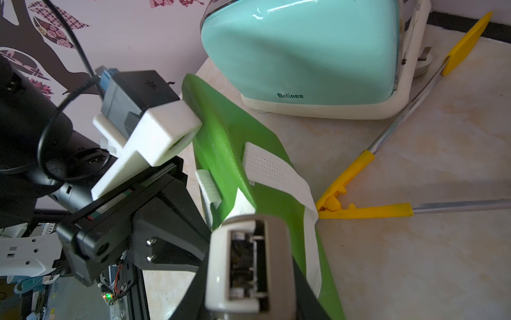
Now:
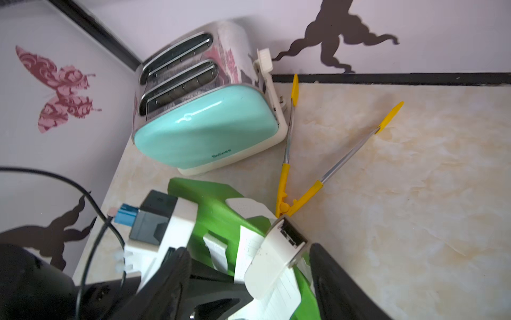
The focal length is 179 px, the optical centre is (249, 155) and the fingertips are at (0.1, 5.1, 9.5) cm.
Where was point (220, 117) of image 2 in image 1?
[304, 31]
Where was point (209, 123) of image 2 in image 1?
[285, 36]
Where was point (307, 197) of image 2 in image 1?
[374, 214]
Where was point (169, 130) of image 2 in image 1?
[233, 27]
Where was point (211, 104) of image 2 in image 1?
[299, 1]
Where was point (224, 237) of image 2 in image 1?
[219, 189]
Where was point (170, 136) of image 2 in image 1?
[233, 38]
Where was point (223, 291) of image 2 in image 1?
[191, 244]
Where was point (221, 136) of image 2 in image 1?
[296, 67]
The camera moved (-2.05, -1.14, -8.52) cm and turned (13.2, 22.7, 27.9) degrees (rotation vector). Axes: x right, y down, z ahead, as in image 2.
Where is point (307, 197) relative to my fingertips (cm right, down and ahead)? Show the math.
Match in image 1: (374, 214)
Lens distortion: small
With the camera's turn undone = (374, 214) rotated by (-13.2, -22.7, -27.9) degrees = (314, 202)
Shift in x = 314 - 307 = 7 px, too small to triangulate
Depth ~ 33.4 cm
Right of the camera ~ 10.8 cm
Down from the camera ~ 7.4 cm
Offset = (right, down, depth) - fingertips = (10.8, 7.4, 33.4) - (0.1, 5.1, 9.5) = (10.7, 2.3, 23.9) cm
Between the fingers? no
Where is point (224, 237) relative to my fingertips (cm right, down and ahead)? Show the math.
Match in image 1: (219, 189)
Lens distortion: small
With the camera's turn undone = (219, 189) rotated by (-13.2, -22.7, -27.9) degrees = (170, 275)
Shift in x = 170 - 224 = -54 px
Pixels from centre = 170 - 249 = -79 px
Depth = (focal length * move right - pixels from centre * move ahead) / shift = (179 * (-2.05) - (-79) * (-8.52)) / (-54) = (-366.95 - 673.08) / (-54) = -1040.03 / (-54) = 19.3 cm
Right of the camera ~ -2.7 cm
Down from the camera ~ 8.3 cm
Offset = (right, down, depth) - fingertips = (-2.7, 8.3, 19.3) - (0.1, 5.1, 9.5) = (-2.8, 3.2, 9.8) cm
Between the fingers? no
